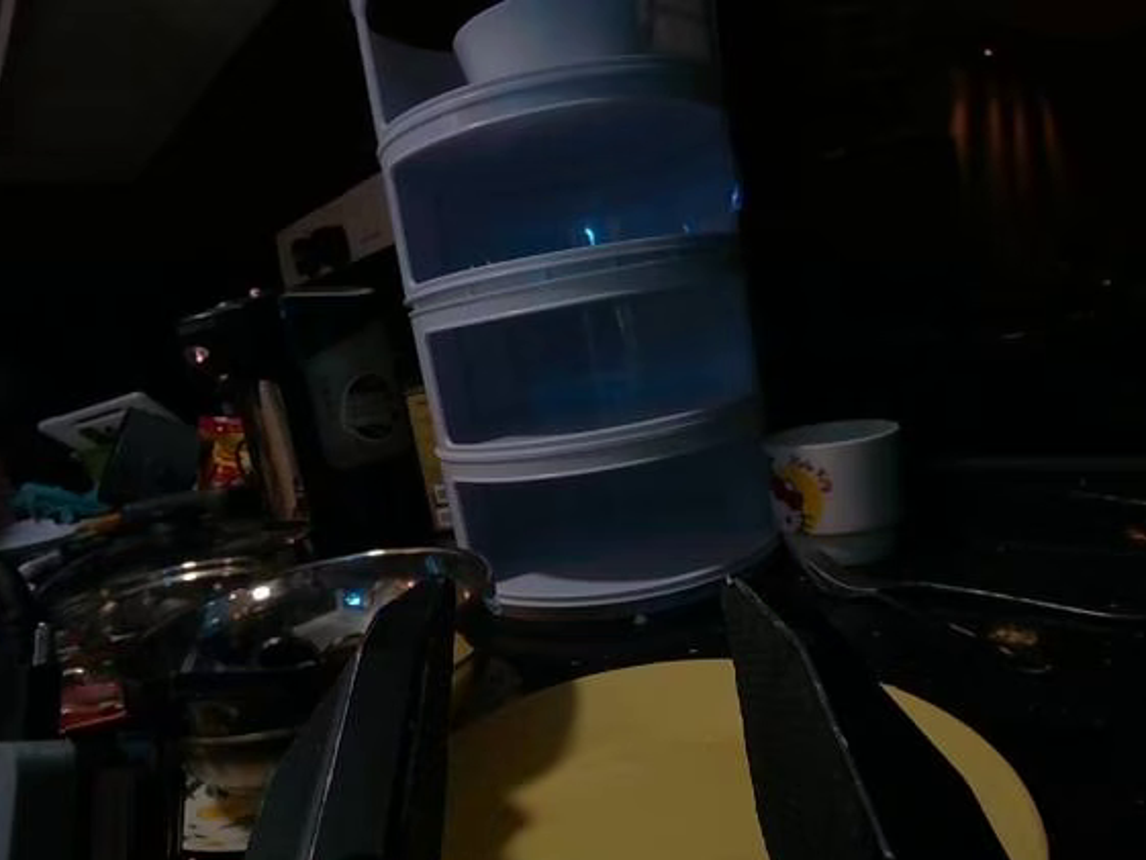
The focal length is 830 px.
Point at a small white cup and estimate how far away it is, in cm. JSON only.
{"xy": [834, 468], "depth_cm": 50.3}
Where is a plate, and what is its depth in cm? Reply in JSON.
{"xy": [601, 852], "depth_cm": 28.2}
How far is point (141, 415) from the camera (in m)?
1.113
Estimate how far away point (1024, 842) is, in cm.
22.5
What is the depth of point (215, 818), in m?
0.347
